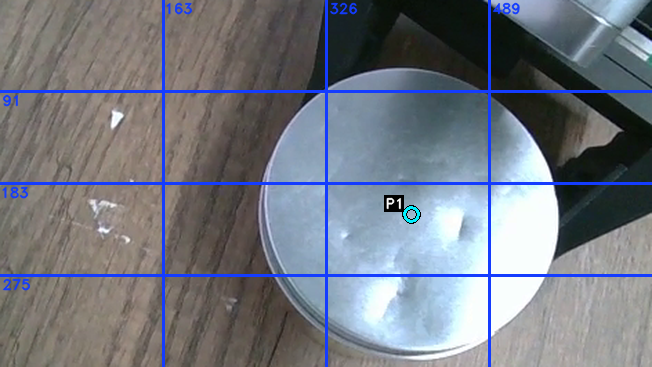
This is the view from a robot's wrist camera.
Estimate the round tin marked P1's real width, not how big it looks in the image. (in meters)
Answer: 0.084 m.
